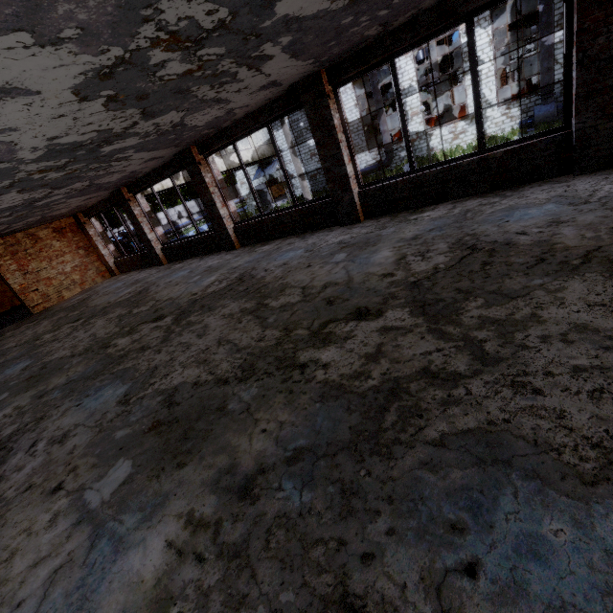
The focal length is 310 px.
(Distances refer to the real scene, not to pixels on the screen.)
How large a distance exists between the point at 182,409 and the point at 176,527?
125 centimetres

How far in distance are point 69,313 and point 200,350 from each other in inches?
352

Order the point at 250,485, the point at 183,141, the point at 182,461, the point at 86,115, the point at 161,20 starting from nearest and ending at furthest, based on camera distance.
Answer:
1. the point at 250,485
2. the point at 182,461
3. the point at 161,20
4. the point at 86,115
5. the point at 183,141

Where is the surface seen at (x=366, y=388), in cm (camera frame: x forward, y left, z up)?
(244, -48, -65)

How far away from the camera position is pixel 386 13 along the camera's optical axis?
4613mm

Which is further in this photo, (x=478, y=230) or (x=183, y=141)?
(x=183, y=141)

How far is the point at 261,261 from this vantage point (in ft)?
24.7

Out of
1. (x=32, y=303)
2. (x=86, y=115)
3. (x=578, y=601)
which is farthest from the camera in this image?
(x=32, y=303)

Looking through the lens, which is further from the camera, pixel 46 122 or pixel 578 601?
pixel 46 122

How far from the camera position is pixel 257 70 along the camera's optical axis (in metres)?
4.87

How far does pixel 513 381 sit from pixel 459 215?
416 cm

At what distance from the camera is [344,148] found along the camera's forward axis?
688 cm

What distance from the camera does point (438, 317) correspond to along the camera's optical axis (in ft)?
9.68

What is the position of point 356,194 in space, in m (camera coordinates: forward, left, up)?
(7.30, -1.20, 2.66)

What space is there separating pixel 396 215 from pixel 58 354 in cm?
776

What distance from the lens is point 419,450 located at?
1.83m

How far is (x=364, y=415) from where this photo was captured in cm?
221

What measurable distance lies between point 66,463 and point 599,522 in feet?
12.9

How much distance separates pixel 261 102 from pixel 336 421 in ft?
24.0

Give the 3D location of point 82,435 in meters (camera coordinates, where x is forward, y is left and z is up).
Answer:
(3.28, 2.39, -1.38)

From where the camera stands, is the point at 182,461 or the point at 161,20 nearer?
the point at 182,461

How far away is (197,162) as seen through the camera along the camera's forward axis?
9.02m

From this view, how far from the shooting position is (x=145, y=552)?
1863mm
